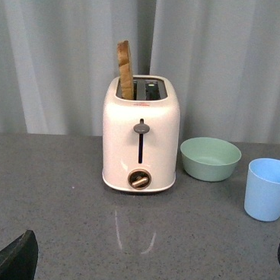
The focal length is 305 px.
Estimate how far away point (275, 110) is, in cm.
71.2
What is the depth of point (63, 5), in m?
0.63
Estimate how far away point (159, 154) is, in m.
0.49
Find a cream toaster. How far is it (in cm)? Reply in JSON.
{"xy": [140, 135], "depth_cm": 47.3}
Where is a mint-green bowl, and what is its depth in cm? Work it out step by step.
Location: (210, 157)
Edges: (182, 159), (239, 159)
Size in the image = 239 − 182 = 57 px
Physical size ≈ 11.7 cm
Distance from the camera = focal length × physical size ÷ size in the image = 305 × 11.7 ÷ 57 = 62.6 cm
